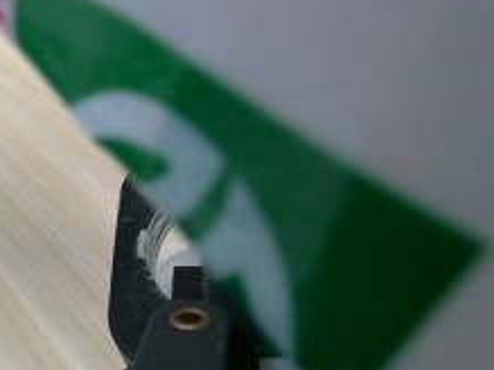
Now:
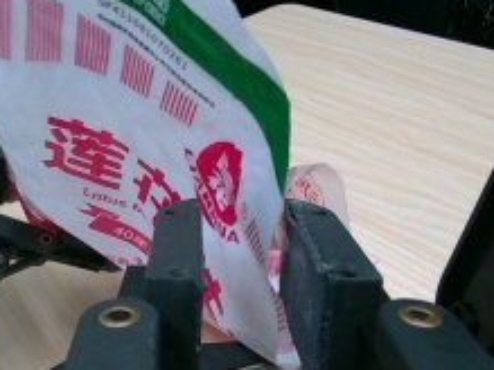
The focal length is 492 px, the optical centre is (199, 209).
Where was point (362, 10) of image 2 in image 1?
out of view
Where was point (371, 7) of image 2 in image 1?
out of view
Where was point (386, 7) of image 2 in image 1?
out of view
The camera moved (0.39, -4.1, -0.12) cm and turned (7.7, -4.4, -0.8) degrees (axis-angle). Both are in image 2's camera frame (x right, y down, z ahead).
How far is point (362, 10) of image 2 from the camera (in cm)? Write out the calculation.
In image 1: out of view, so can't triangulate
Estimated depth: about 147.5 cm
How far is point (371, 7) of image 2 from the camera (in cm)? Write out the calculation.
In image 1: out of view, so can't triangulate
Estimated depth: about 146.5 cm
